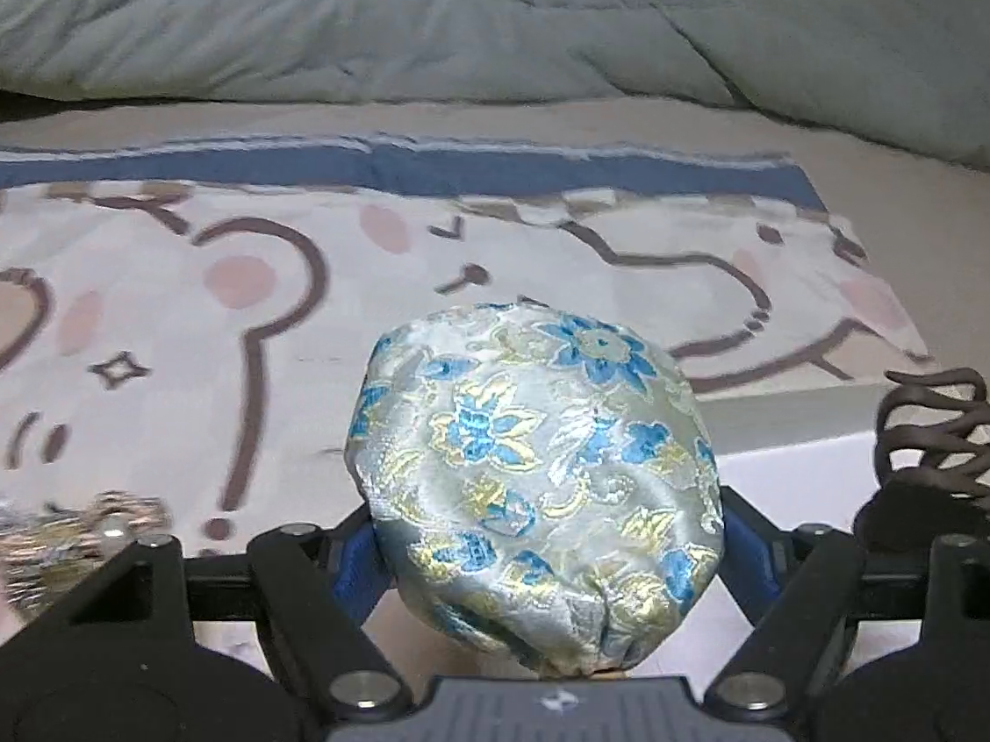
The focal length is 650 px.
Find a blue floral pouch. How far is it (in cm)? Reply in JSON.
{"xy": [527, 452], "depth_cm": 11.9}
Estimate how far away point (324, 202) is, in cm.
41.3
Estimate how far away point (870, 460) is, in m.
0.38
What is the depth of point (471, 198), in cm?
46.1
